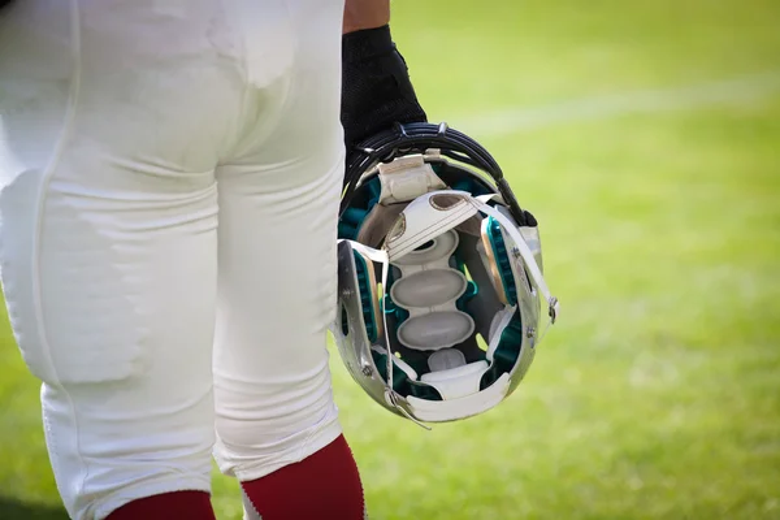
[request] Quick check: width of the football helmet at (436,276)?
[reply] 20 centimetres.
[request] What is the distance between the camera and the helmet chin strap at (521,251)?
[reply] 155 centimetres.
[request] If you measured the football helmet at (436,276) with a tape, what would you get along its longest side?
[reply] 29 centimetres.
